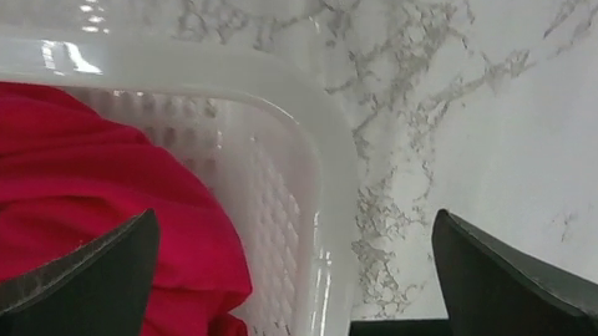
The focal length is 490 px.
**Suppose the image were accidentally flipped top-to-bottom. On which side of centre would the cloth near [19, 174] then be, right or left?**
left

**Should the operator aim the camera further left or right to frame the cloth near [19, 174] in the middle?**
left

